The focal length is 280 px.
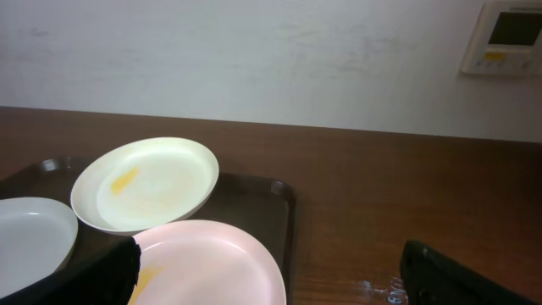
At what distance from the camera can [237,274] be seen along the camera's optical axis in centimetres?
27.8

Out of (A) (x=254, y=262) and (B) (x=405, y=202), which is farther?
(B) (x=405, y=202)

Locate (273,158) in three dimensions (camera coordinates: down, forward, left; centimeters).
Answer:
(1.2, 49.5, -1.0)

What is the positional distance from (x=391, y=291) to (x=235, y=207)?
205 millimetres

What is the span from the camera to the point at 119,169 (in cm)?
40.8

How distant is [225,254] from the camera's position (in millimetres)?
295

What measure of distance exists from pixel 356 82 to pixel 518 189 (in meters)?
0.328

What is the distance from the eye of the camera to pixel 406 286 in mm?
90

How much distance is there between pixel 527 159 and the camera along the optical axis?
1.724 feet

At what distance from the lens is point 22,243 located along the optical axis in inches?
12.02

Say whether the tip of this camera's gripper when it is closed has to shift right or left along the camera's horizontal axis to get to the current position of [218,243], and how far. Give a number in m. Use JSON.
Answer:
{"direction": "left", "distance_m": 0.056}

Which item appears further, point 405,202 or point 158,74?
point 158,74

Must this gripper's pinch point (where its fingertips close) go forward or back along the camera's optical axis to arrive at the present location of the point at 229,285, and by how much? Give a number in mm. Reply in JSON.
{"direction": "forward", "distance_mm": 172}

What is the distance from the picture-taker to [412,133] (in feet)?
2.017

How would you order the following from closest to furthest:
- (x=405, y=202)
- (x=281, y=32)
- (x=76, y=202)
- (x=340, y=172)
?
(x=76, y=202)
(x=405, y=202)
(x=340, y=172)
(x=281, y=32)

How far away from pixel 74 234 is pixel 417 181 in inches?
19.03

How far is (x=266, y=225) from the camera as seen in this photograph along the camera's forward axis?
0.344 meters

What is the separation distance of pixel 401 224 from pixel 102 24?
0.654 meters

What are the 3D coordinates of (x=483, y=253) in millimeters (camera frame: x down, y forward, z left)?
(120, 318, -252)

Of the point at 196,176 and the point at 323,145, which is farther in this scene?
the point at 323,145

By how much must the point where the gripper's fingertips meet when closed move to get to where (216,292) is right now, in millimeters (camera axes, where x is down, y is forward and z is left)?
(100, 166, 50)

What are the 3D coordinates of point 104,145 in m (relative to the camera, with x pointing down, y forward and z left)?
(-0.012, 0.514, 0.309)

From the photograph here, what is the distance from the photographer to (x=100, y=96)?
632mm

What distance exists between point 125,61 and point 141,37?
0.066 meters

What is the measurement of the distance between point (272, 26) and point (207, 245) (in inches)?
16.62

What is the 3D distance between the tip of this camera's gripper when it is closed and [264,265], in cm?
19.6

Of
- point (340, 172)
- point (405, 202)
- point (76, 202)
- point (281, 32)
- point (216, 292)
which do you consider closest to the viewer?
point (216, 292)
